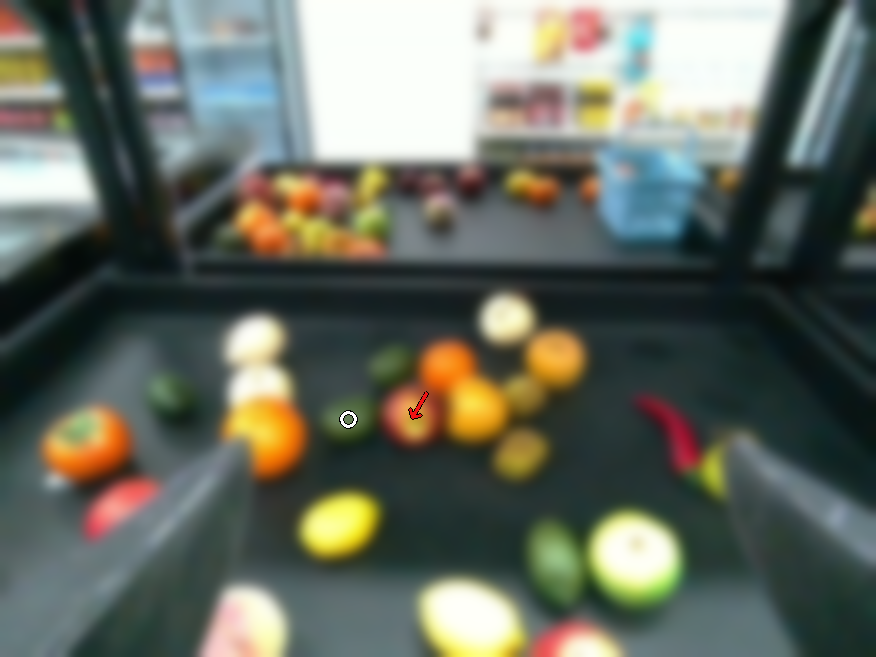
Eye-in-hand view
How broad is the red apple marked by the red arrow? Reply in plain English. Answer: Around 0.079 m, I'd say.
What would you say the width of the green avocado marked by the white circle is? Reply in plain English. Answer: Roughly 0.073 m.
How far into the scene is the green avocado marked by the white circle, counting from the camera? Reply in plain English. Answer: It's about 0.690 m away.
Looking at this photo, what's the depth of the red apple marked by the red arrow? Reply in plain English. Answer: Close to 0.671 m.
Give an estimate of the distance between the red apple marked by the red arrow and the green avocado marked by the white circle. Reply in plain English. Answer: It comes to 0.085 m.
